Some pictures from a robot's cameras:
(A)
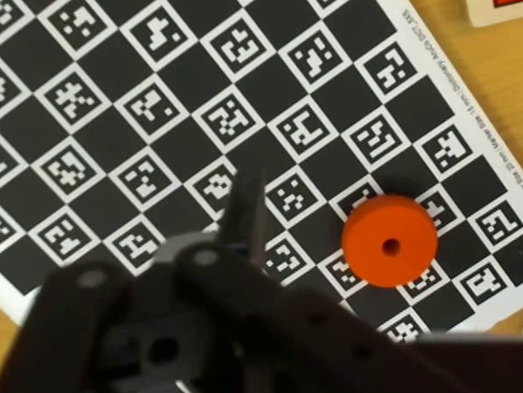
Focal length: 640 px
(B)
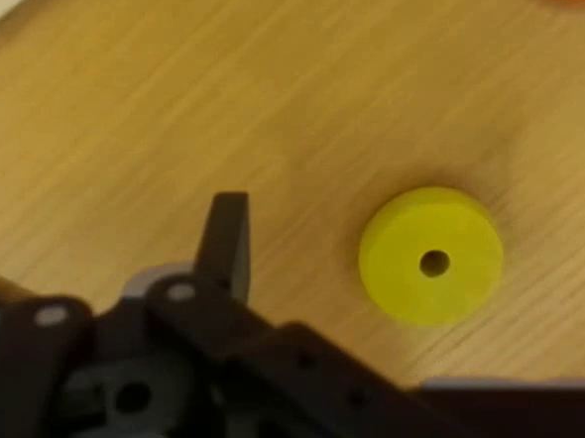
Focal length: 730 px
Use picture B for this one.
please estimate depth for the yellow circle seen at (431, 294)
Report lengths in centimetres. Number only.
18.5
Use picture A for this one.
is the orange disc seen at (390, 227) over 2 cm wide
yes
